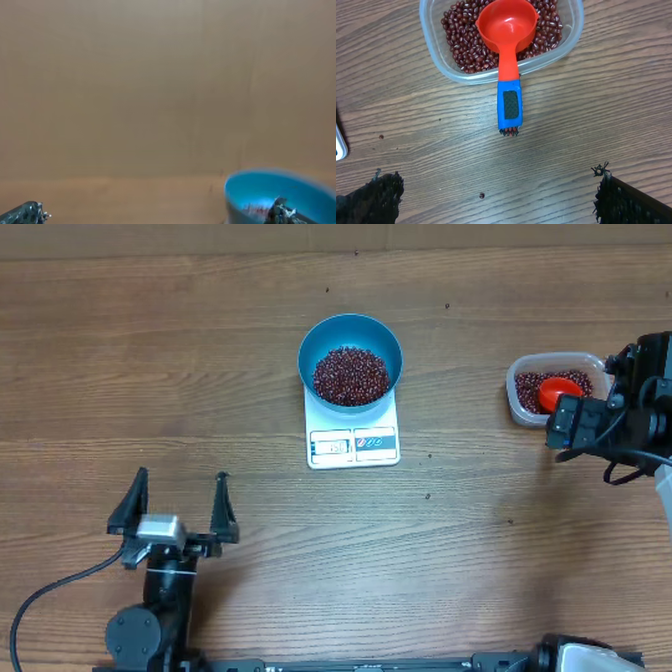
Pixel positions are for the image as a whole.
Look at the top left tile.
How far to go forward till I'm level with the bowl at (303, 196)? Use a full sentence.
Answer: For the fingertips to be even with the bowl at (303, 196), the arm must advance 9.7 inches.
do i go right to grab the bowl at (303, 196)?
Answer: Yes.
